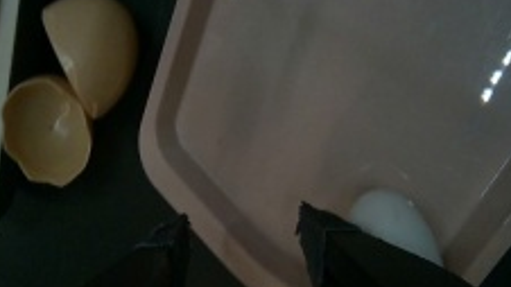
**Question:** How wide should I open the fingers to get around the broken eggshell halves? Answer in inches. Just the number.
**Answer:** 1.7

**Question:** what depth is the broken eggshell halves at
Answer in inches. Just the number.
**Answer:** 6.4

